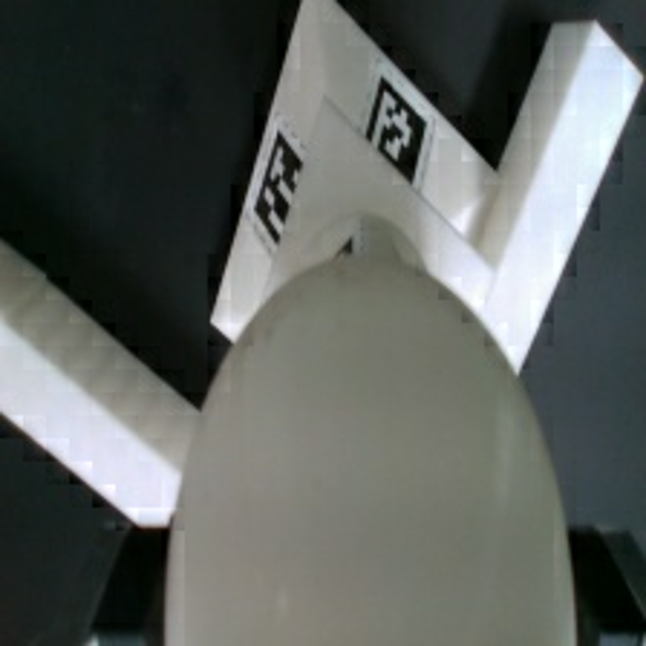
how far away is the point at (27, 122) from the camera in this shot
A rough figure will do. Estimated at 0.18 meters.
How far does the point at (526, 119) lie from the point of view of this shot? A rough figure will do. Approximately 0.18 meters.
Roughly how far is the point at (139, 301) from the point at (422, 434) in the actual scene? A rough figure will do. I'd say 0.16 meters.
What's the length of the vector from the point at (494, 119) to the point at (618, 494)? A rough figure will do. About 0.12 meters, straight-line.
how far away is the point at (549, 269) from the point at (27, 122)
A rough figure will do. Close to 0.20 meters.
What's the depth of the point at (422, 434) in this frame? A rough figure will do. About 0.07 meters from the camera.
